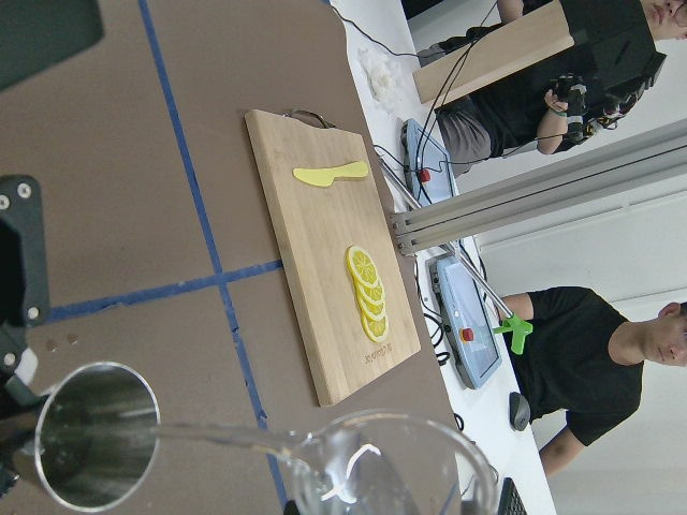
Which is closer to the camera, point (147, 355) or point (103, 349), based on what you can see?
point (103, 349)

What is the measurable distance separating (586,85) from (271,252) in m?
1.102

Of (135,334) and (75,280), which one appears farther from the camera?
(135,334)

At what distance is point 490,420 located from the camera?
1175mm

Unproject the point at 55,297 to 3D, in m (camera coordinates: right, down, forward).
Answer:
(-0.194, 0.028, 0.332)

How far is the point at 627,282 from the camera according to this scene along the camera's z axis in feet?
7.658

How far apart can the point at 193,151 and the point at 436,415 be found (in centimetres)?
51.5

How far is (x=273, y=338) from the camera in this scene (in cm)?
49.5

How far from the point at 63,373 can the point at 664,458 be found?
2.815m

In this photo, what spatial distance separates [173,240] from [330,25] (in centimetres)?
52.2

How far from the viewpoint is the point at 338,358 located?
1.798 feet

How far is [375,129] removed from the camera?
42.02 inches

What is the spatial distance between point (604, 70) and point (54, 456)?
128.6 centimetres

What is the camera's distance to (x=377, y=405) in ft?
2.032

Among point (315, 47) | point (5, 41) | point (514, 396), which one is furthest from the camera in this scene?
point (514, 396)

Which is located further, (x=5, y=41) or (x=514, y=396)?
(x=514, y=396)

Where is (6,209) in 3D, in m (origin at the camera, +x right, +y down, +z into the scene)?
(-0.134, -0.018, 0.197)

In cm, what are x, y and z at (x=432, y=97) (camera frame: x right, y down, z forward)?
(23.8, -43.3, 135.3)

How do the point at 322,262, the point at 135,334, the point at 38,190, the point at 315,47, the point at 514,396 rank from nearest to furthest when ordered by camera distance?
the point at 38,190 < the point at 135,334 < the point at 322,262 < the point at 315,47 < the point at 514,396

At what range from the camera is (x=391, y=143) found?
1118mm

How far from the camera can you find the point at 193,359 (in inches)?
16.19

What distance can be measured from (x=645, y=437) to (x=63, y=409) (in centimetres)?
282.8

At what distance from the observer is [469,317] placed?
1.164 metres
